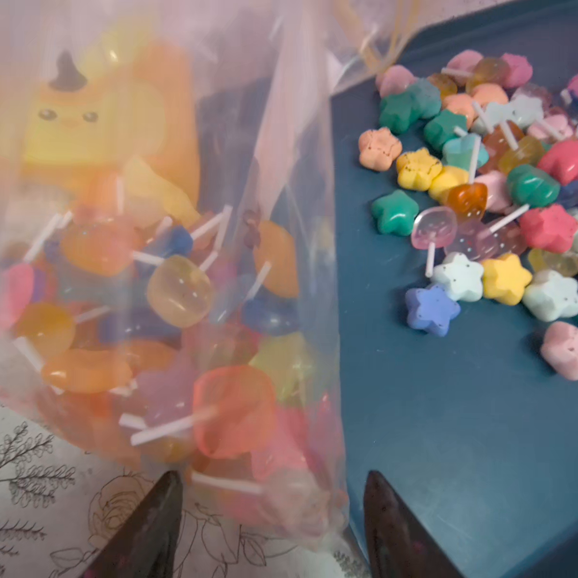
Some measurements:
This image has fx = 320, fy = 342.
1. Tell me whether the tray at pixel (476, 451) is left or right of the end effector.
right
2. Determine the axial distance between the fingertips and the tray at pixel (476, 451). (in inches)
1.3
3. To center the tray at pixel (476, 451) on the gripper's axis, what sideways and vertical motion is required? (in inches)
right 3.3 and down 1.0
